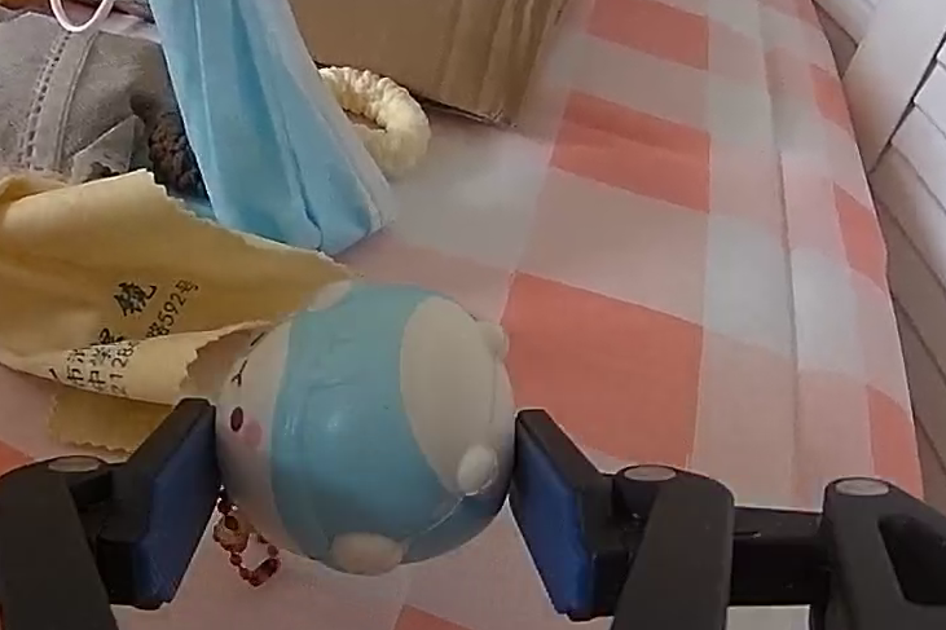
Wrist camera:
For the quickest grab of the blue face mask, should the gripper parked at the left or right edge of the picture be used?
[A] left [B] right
A
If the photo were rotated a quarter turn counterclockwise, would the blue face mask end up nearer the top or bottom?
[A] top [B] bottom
B
